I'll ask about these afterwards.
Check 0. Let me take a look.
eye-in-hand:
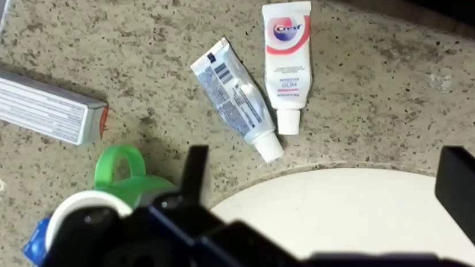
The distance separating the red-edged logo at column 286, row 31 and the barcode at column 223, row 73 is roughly 5.9 centimetres.
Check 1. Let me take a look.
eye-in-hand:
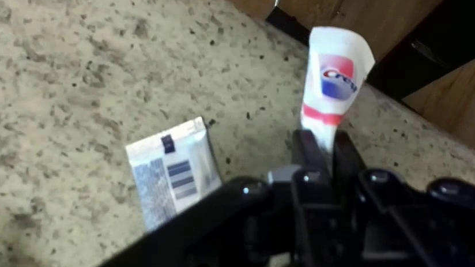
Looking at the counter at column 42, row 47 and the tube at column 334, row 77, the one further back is the counter.
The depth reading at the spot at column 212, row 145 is 19.4 centimetres.
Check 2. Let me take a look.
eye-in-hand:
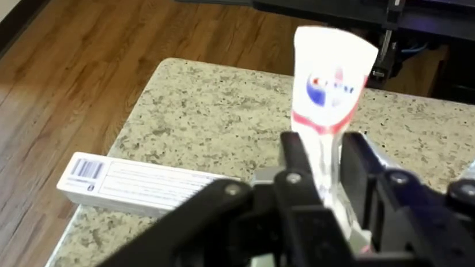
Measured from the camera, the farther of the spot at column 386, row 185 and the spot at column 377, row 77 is the spot at column 377, row 77.
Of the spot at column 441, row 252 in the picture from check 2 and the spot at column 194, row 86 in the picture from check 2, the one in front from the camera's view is the spot at column 441, row 252 in the picture from check 2.
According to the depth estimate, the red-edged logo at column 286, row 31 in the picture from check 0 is 31.7 centimetres from the camera.
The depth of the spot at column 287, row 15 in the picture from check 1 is 98.7 centimetres.
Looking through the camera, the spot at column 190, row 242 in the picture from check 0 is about 9.7 centimetres away.
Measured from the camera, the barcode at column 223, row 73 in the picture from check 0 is 33.1 centimetres away.
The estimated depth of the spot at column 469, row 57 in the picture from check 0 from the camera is 29.1 centimetres.
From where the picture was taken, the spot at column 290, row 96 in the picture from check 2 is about 39.4 centimetres away.
